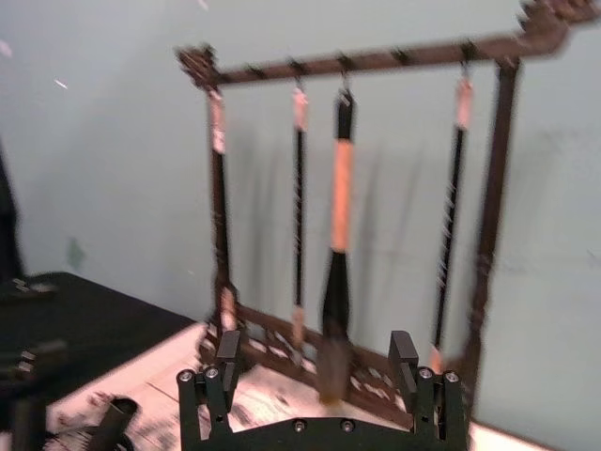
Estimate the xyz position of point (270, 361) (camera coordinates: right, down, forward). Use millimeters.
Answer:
(-28, 139, 379)

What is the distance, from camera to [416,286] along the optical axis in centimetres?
39.2

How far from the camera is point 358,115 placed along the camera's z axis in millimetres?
386

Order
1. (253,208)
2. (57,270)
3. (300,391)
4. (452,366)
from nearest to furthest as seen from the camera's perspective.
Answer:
(452,366)
(300,391)
(253,208)
(57,270)

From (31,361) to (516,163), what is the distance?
0.44 meters

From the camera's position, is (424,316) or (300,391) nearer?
(424,316)

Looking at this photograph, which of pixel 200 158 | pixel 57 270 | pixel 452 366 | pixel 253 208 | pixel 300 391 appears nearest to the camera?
pixel 452 366

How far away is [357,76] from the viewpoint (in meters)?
0.38

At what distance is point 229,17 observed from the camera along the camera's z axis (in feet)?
1.47

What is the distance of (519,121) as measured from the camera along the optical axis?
1.027 ft

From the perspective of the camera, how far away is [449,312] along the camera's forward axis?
0.38 m

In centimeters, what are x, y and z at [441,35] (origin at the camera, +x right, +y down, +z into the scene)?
(13.1, -17.4, 33.4)

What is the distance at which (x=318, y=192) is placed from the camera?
16.92 inches

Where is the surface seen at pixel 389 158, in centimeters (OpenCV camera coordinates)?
(9.3, -6.9, 37.9)

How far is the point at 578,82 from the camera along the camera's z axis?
0.29 m

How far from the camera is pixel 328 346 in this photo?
0.30m

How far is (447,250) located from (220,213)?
0.685ft

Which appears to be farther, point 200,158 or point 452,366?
point 200,158

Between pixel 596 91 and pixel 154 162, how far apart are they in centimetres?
54.0

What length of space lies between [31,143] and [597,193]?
3.034 ft

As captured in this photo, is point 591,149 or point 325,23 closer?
point 591,149

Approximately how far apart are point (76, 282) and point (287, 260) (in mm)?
502

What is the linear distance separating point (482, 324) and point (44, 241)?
0.89 m
